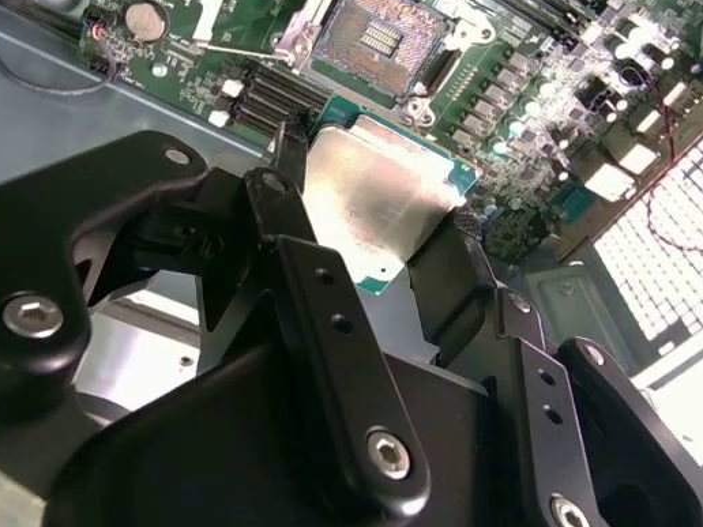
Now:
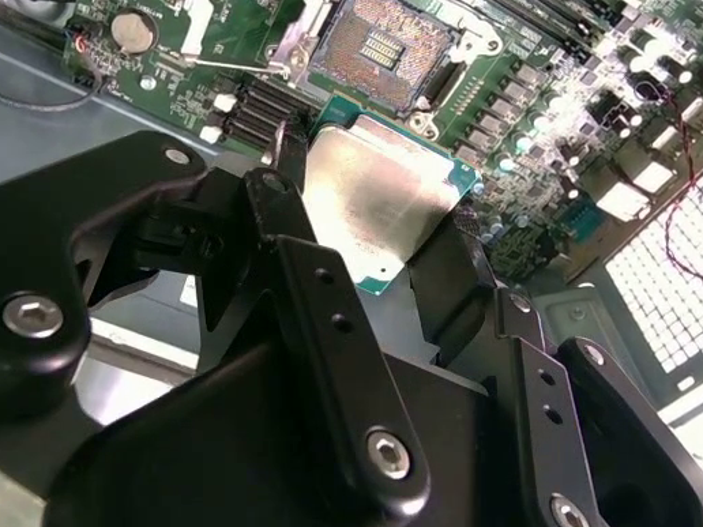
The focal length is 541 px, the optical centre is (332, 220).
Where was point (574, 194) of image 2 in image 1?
[564, 176]
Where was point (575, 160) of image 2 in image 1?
[565, 143]
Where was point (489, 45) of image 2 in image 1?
[483, 34]
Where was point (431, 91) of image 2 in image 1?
[427, 78]
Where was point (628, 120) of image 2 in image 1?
[614, 105]
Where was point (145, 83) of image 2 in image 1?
[156, 70]
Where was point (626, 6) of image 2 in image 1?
out of view
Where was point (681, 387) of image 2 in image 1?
[662, 352]
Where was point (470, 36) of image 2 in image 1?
[465, 24]
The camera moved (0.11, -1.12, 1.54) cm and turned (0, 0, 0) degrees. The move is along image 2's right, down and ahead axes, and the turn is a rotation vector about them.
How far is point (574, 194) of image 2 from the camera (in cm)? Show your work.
Same point in image 1: (564, 176)
Lens distortion: small
With the camera's turn undone = (564, 176) rotated by (0, 0, 0) degrees = (564, 176)
Shift in y = 176 − 194 = -18 px
Pixels from centre = 176 − 220 = -44 px
Depth = (focal length × move down − pixels from centre × move ahead) ÷ shift = (541 × (-1.12) − (-44) × 1.54) ÷ (-18) = (-605.92 − (-67.76)) ÷ (-18) = -538.16 ÷ (-18) = 29.9 cm
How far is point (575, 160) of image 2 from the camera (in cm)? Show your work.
Same point in image 1: (565, 143)
Lens distortion: small
With the camera's turn undone = (565, 143) rotated by (0, 0, 0) degrees = (565, 143)
Shift in y = 143 − 160 = -17 px
Pixels from centre = 143 − 220 = -77 px
Depth = (focal length × move down − pixels from centre × move ahead) ÷ shift = (541 × (-1.12) − (-77) × 1.54) ÷ (-17) = (-605.92 − (-118.58)) ÷ (-17) = -487.34 ÷ (-17) = 28.7 cm
